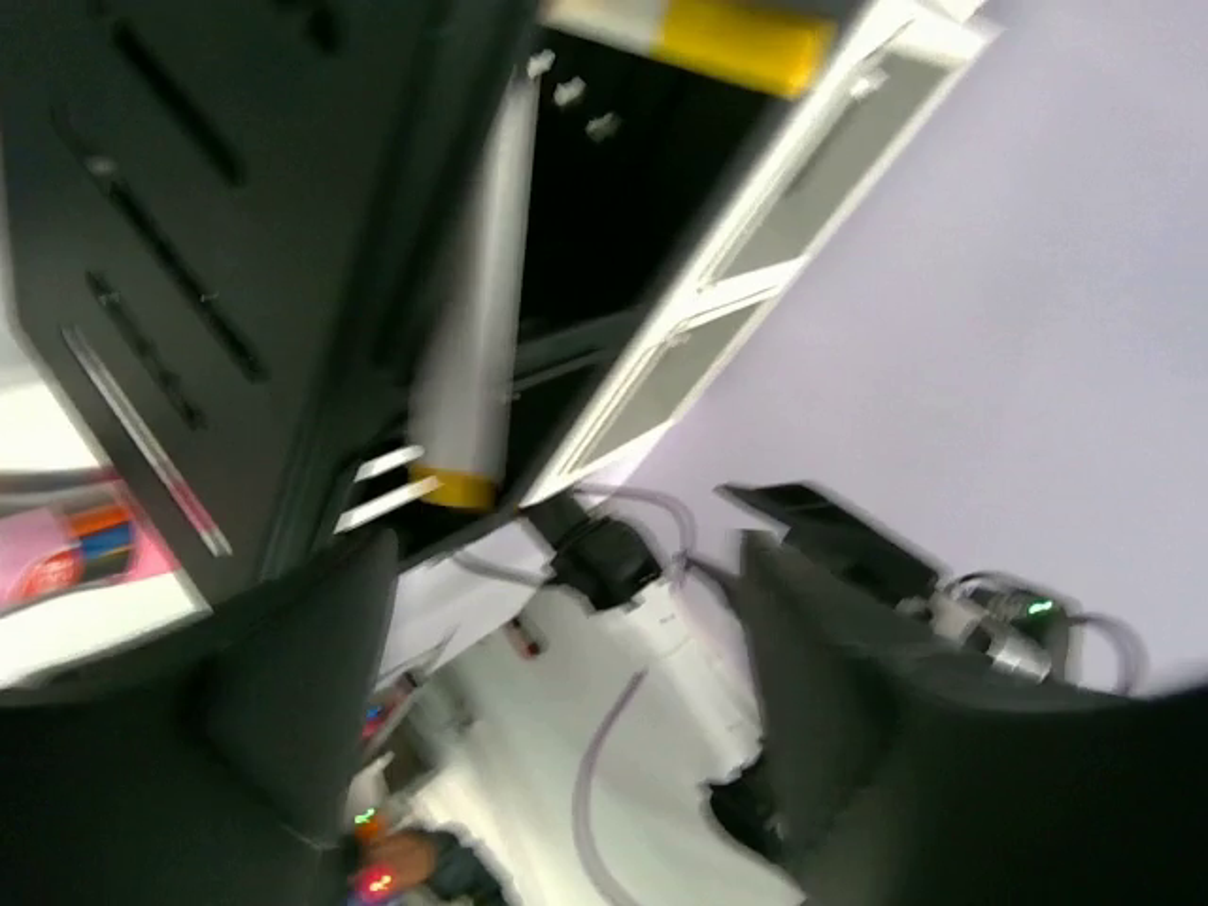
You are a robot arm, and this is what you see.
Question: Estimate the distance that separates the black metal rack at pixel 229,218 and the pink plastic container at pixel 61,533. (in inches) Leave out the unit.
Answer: 7.9

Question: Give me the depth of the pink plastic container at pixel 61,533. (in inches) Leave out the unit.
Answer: 10.3

